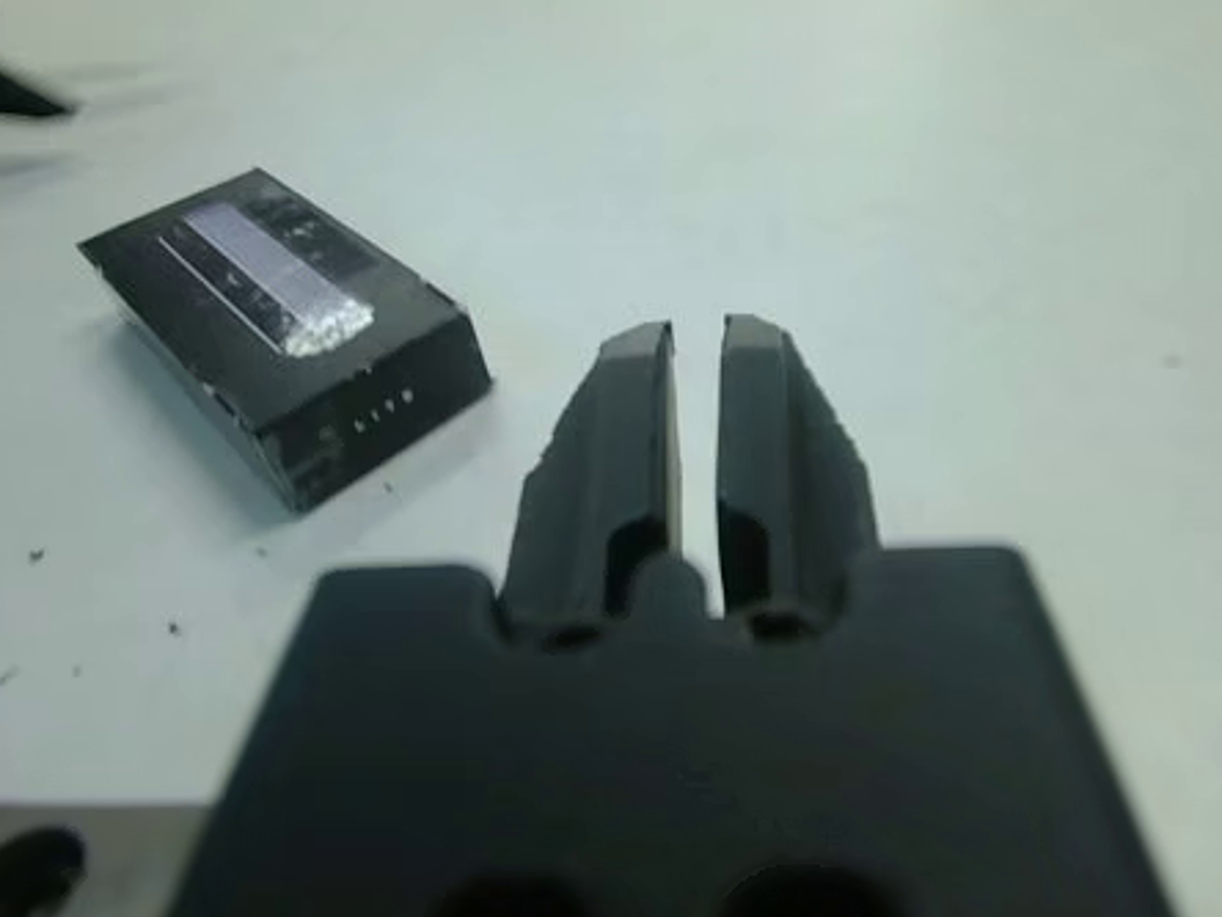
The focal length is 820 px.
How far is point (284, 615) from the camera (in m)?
0.163
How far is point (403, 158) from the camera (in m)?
0.310
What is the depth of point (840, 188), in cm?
27.6
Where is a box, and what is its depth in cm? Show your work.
Location: (315, 345)
Edges: (191, 390), (377, 247)
Span in the image = √((377 - 191)² + (390 - 247)²) = 235 px
Physical span ≈ 5.7 cm
Distance = focal length · physical span / span in the image = 820 · 5.7 / 235 = 19.9 cm
